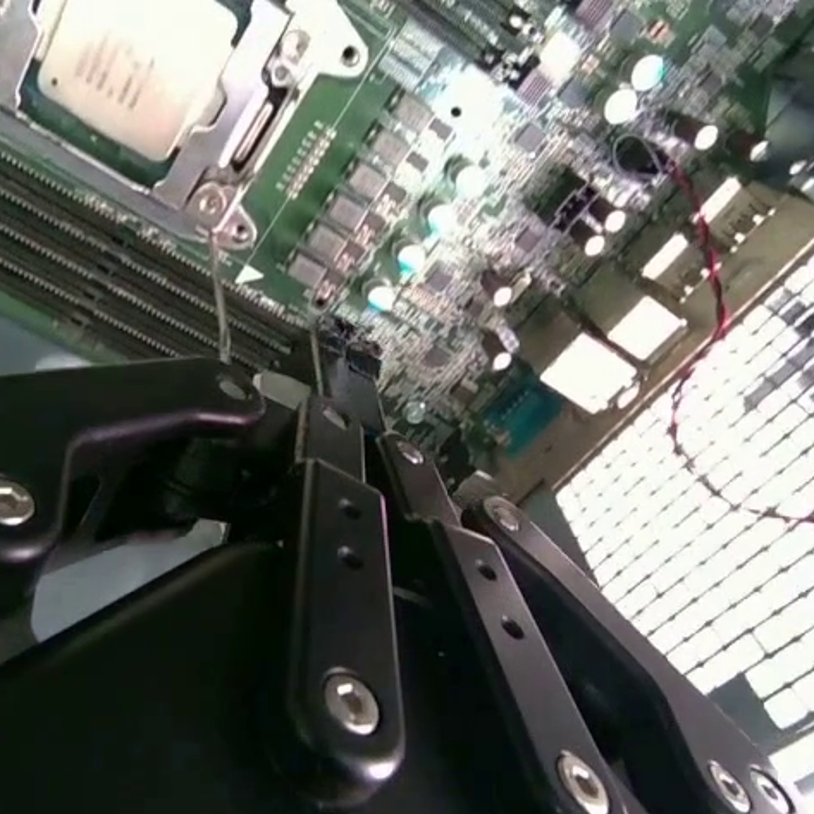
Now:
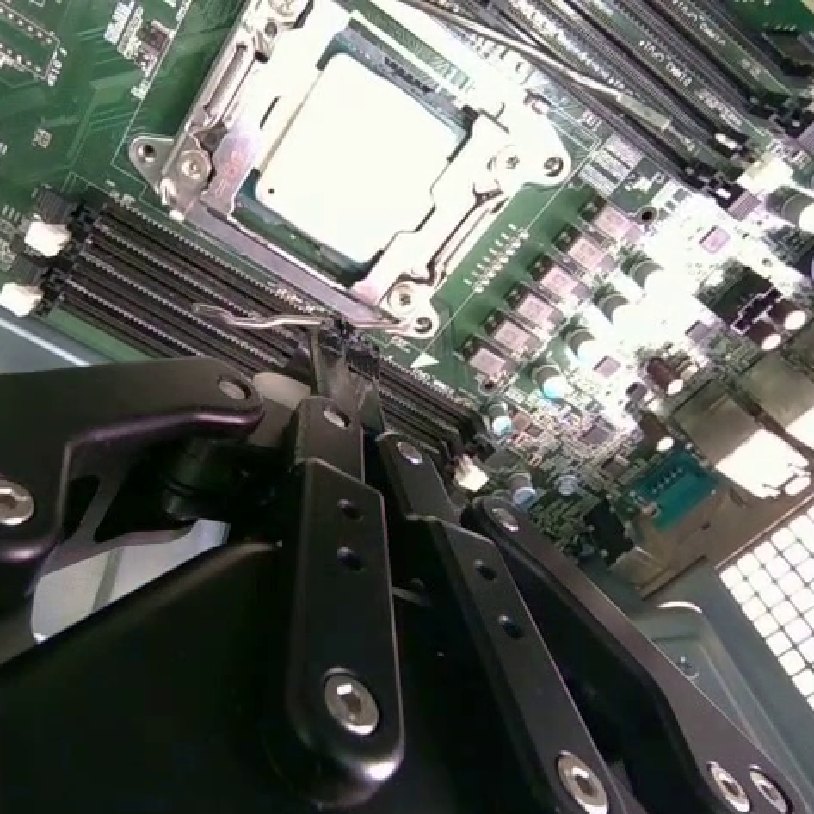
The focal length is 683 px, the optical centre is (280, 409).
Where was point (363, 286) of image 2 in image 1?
[165, 188]
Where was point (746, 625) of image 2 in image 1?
[570, 542]
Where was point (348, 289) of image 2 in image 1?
[151, 193]
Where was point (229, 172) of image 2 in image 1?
[9, 62]
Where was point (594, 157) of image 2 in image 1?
[392, 46]
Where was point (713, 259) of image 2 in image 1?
[531, 159]
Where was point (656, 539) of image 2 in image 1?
[507, 468]
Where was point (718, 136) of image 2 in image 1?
[512, 19]
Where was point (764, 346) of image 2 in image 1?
[589, 251]
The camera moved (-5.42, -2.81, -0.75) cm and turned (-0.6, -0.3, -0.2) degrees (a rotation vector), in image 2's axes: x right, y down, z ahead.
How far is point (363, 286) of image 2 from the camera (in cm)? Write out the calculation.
Match in image 1: (165, 188)
Lens distortion: small
Corrected for the turn = (165, 188) rotated by (0.6, 0.3, 0.2) degrees = (169, 180)
Disparity in x = 169 − 363 = -194 px
Pixels from centre = 169 − 280 = -111 px
Depth = (focal length × move right − pixels from centre × move ahead) ÷ disparity = (683 × (-5.42) − (-111) × (-0.75)) ÷ (-194) = (-3701.86 − 83.25) ÷ (-194) = -3785.11 ÷ (-194) = 19.5 cm
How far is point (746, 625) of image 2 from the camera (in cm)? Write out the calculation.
Match in image 1: (570, 542)
Lens distortion: small
Corrected for the turn = (570, 542) rotated by (0.6, 0.3, 0.2) degrees = (573, 536)
Disparity in x = 573 − 746 = -173 px
Pixels from centre = 573 − 280 = 293 px
Depth = (focal length × move right − pixels from centre × move ahead) ÷ disparity = (683 × (-5.42) − 293 × (-0.75)) ÷ (-173) = (-3701.86 − (-219.75)) ÷ (-173) = -3482.11 ÷ (-173) = 20.1 cm
